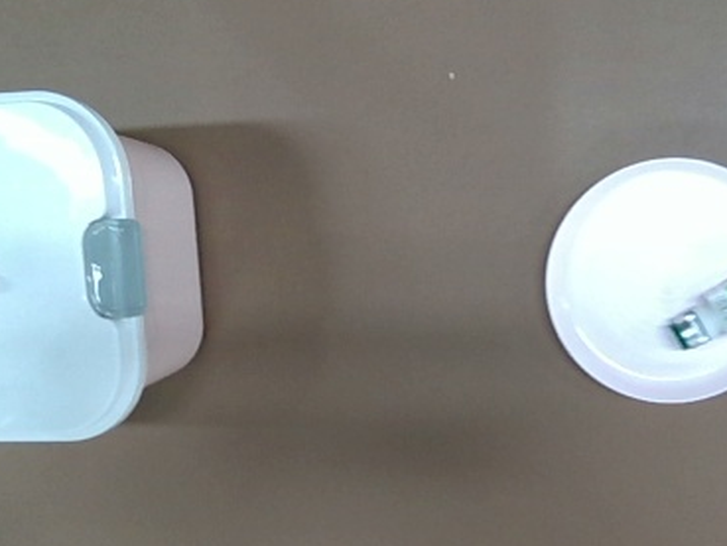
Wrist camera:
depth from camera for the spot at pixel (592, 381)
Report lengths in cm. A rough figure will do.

I'd say 58 cm.

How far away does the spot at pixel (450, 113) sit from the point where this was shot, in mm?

Around 605 mm.

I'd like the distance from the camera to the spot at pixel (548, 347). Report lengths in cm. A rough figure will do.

59 cm from the camera.

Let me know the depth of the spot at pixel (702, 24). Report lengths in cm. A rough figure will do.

54 cm from the camera.

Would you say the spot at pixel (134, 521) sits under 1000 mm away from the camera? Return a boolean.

true

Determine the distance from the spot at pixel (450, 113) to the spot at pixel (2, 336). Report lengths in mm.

Around 361 mm, point to point.

